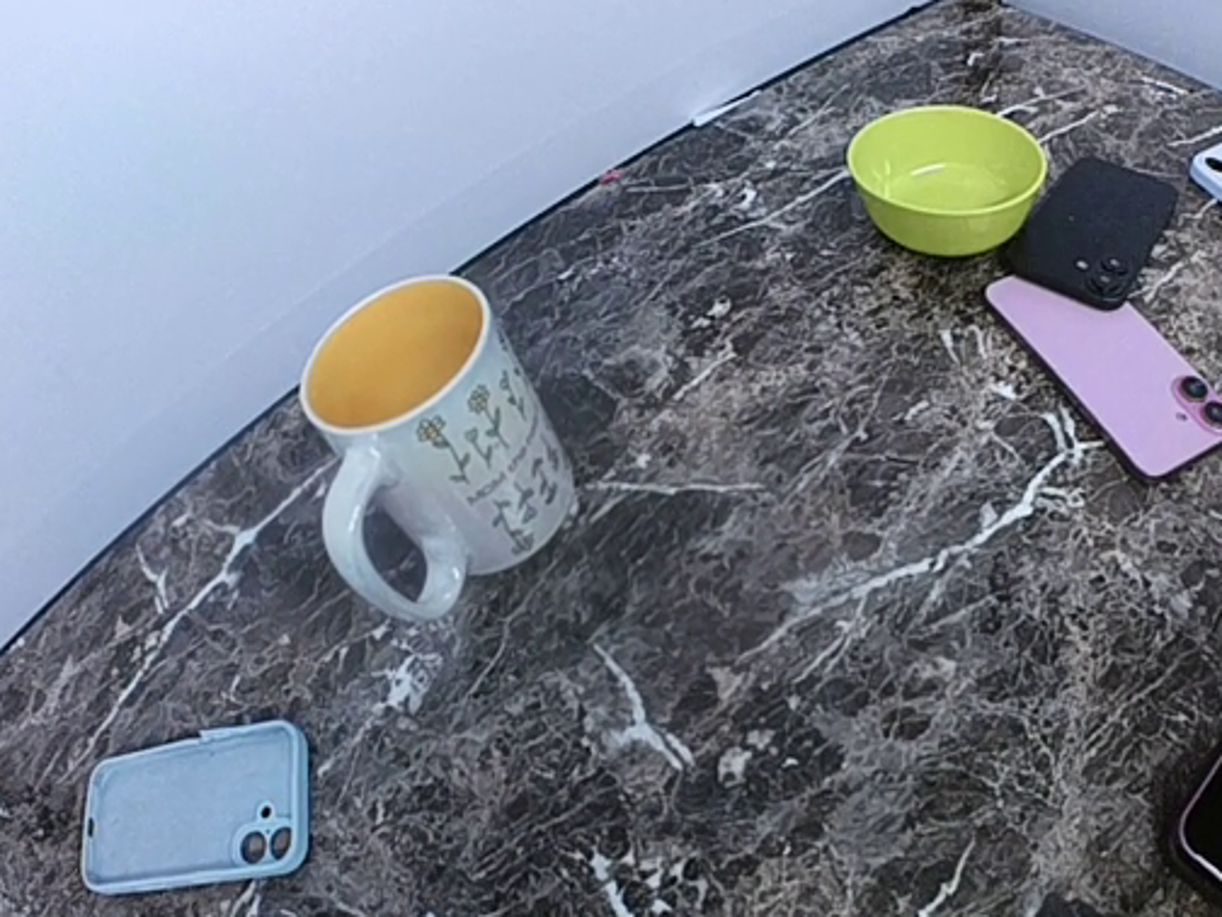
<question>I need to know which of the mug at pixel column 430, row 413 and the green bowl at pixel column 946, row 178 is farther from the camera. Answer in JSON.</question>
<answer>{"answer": "green bowl"}</answer>
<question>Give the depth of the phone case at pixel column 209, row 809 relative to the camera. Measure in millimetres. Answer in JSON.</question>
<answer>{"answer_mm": 355}</answer>
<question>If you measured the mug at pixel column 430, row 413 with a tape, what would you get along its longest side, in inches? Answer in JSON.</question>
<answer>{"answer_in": 5.3}</answer>
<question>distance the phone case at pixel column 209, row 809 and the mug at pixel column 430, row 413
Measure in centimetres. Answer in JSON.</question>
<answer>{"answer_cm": 23.7}</answer>
